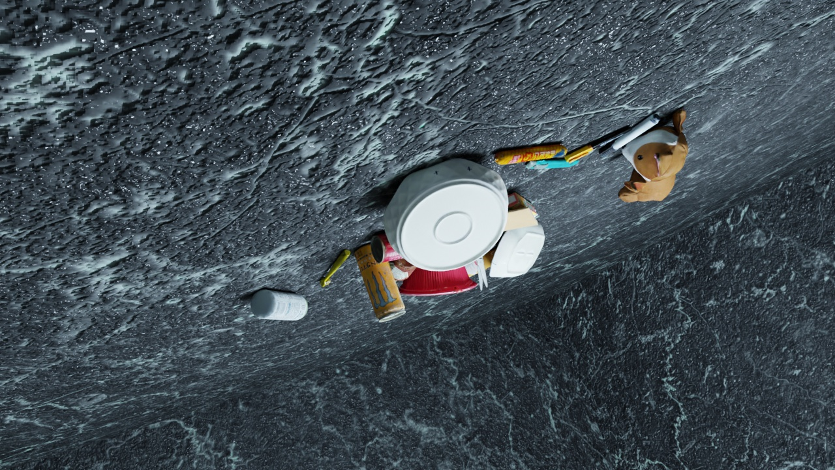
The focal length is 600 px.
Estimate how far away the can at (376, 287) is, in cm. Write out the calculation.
Edges: (365, 244), (392, 319)
Real size parallel to the image plane ~ 15.4 cm
Apparent size = sqrt((392 - 365)**2 + (319 - 244)**2) = 80 px
Depth = focal length * real size / apparent size = 600 * 15.4 / 80 = 115.5 cm
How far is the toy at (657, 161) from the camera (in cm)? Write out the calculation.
Edges: (683, 108), (623, 200)
Real size parallel to the image plane ~ 20.9 cm
Apparent size = sqrt((683 - 623)**2 + (200 - 108)**2) = 110 px
Depth = focal length * real size / apparent size = 600 * 20.9 / 110 = 114.0 cm
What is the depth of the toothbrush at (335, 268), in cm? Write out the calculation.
Edges: (348, 249), (321, 286)
Real size parallel to the image plane ~ 9.3 cm
Apparent size = sqrt((348 - 321)**2 + (286 - 249)**2) = 46 px
Depth = focal length * real size / apparent size = 600 * 9.3 / 46 = 121.3 cm
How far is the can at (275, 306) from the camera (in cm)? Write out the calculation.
Edges: (250, 302), (307, 308)
Real size parallel to the image plane ~ 11.9 cm
Apparent size = sqrt((307 - 250)**2 + (308 - 302)**2) = 57 px
Depth = focal length * real size / apparent size = 600 * 11.9 / 57 = 125.3 cm
